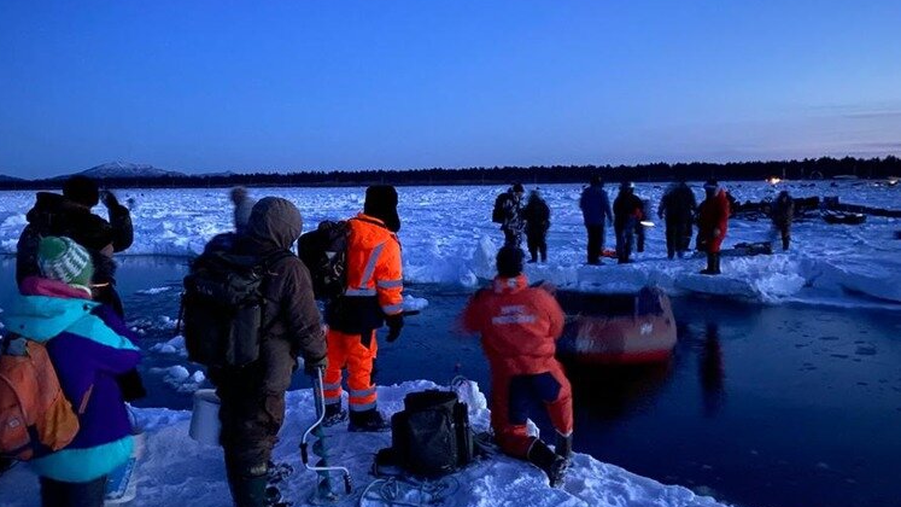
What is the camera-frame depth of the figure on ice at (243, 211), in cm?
510.2
